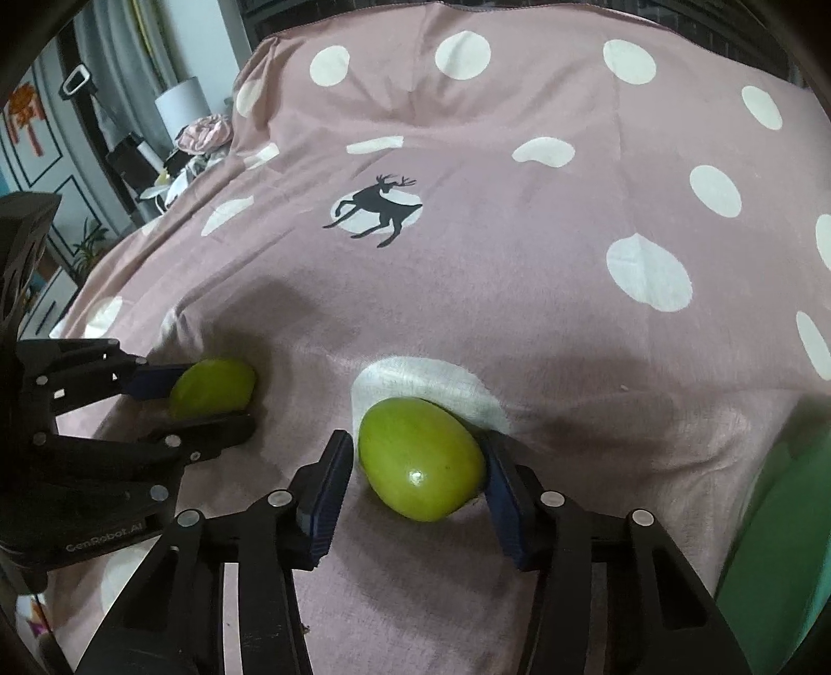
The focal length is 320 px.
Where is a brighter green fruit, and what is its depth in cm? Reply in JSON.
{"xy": [422, 462], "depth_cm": 9.0}
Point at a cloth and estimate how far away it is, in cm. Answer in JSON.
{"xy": [604, 277], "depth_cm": 16.3}
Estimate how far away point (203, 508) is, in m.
0.121
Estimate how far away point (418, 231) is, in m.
0.208
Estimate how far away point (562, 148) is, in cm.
25.5
